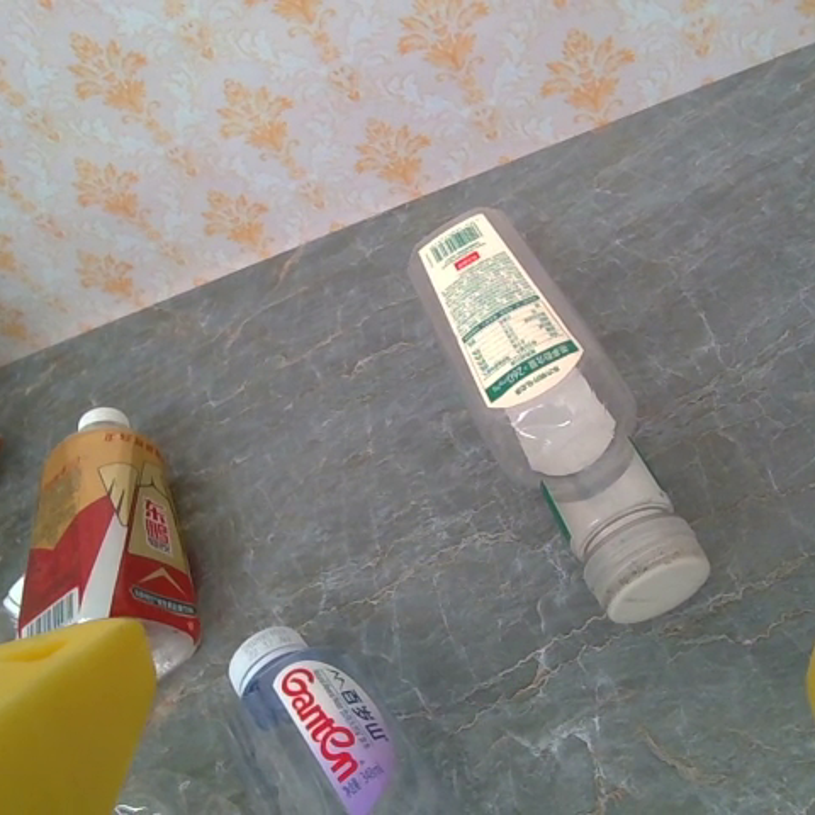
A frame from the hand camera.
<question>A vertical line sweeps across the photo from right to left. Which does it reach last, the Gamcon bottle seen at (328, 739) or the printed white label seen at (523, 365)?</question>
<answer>the Gamcon bottle</answer>
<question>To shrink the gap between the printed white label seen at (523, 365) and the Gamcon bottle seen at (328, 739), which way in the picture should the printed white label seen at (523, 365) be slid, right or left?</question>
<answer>left</answer>
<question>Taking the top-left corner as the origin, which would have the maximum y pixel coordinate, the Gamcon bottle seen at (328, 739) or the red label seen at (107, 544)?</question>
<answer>the Gamcon bottle</answer>
